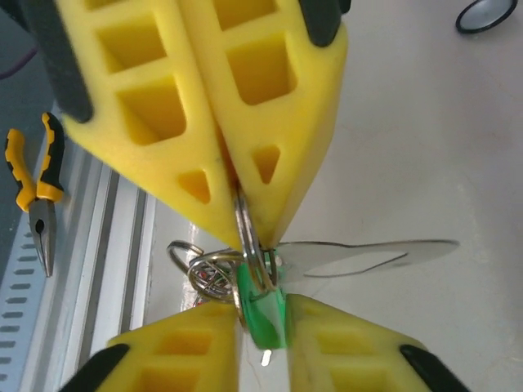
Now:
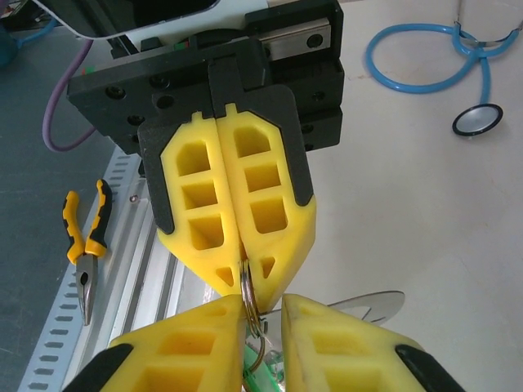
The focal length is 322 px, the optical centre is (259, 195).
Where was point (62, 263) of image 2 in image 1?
[14, 211]
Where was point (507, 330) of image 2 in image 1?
[513, 244]
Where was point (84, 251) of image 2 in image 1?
[36, 195]
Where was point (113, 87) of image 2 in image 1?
moved
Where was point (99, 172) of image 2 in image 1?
[45, 107]
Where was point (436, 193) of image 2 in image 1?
[437, 102]
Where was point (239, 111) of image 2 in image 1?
out of view
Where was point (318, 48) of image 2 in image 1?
moved
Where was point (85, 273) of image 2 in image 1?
[40, 221]
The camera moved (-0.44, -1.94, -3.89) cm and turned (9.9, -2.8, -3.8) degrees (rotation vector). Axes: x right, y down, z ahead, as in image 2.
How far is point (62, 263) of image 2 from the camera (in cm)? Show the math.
In image 1: (14, 211)
Lens distortion: small
Corrected for the turn = (14, 211) rotated by (-9.9, 2.8, 3.8) degrees = (31, 250)
Parallax in x = 31 - 62 = -31 px
Pixels from centre = 31 - 259 = -228 px
Depth = (focal length * move right - pixels from centre * move ahead) / parallax = (322 * (-0.44) - (-228) * (-3.89)) / (-31) = (-141.68 - 886.92) / (-31) = -1028.6 / (-31) = 33.2 cm
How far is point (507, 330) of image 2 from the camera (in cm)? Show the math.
In image 1: (513, 244)
Lens distortion: small
Corrected for the turn = (513, 244) rotated by (-9.9, 2.8, 3.8) degrees = (547, 326)
Parallax in x = 547 - 507 = 40 px
Pixels from centre = 547 - 259 = 288 px
Depth = (focal length * move right - pixels from centre * move ahead) / parallax = (322 * (-0.44) - 288 * (-3.89)) / 40 = (-141.68 - (-1120.32)) / 40 = 978.64 / 40 = 24.5 cm
